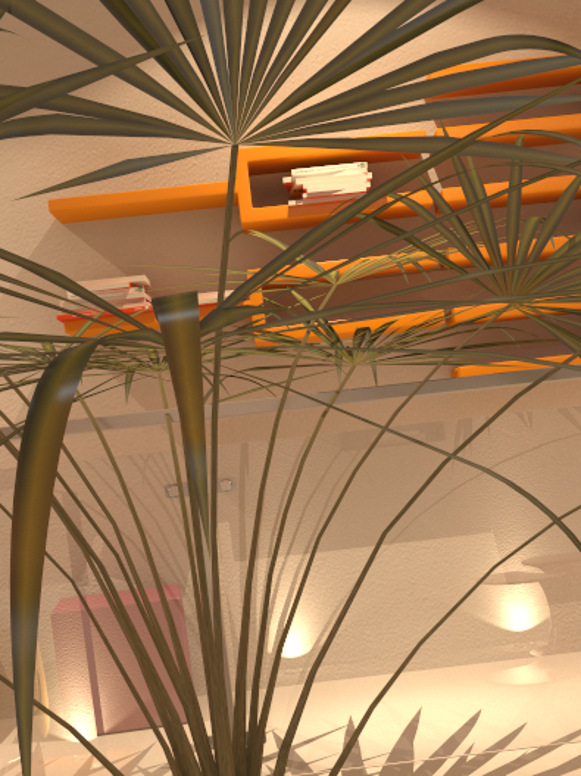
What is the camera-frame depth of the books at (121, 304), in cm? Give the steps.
Edges: (62, 311), (150, 303)
Actual span across the view ≈ 26.8 cm
Span in pixels = √((150 - 62)² + (311 - 303)²) = 88 px
Focal length ≈ 1300 px
Distance from the camera = focal length · actual span / span in pixels = 1300 · 26.8 / 88 = 395.9 cm
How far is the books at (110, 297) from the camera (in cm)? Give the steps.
Edges: (66, 303), (147, 293)
Actual span across the view ≈ 25.2 cm
Span in pixels = √((147 - 66)² + (303 - 293)²) = 82 px
Distance from the camera = focal length · actual span / span in pixels = 1300 · 25.2 / 82 = 399.5 cm
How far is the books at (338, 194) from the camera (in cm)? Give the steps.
Edges: (303, 197), (366, 192)
Actual span across the view ≈ 19.4 cm
Span in pixels = √((366 - 303)² + (197 - 192)²) = 63 px
Distance from the camera = focal length · actual span / span in pixels = 1300 · 19.4 / 63 = 400.3 cm
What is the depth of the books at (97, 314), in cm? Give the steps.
Edges: (57, 318), (151, 306)
Actual span across the view ≈ 28.9 cm
Span in pixels = √((151 - 57)² + (318 - 306)²) = 95 px
Distance from the camera = focal length · actual span / span in pixels = 1300 · 28.9 / 95 = 395.5 cm
